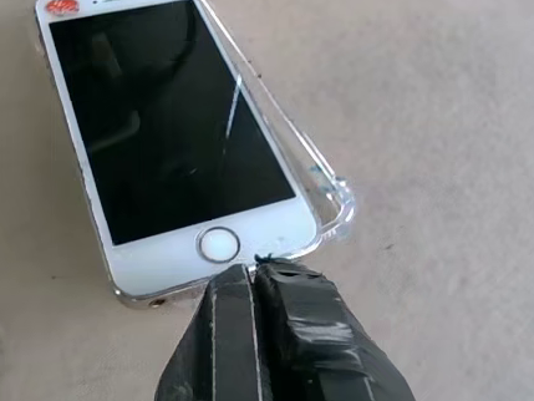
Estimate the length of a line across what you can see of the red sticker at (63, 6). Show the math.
True size ≈ 1.2 cm
Edge pixels: (46, 6), (79, 6)
Size in the image = 79 − 46 = 33 px
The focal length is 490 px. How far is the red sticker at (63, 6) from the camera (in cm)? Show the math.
Distance = focal length × true size / size in the image = 490 × 1.2 / 33 = 17.8 cm
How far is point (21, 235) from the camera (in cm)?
15.3
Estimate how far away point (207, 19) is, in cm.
18.2
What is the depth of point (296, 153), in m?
0.163
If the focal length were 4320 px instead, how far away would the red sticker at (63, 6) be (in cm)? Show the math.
Distance = focal length × true size / size in the image = 4320 × 1.2 / 33 = 157.1 cm
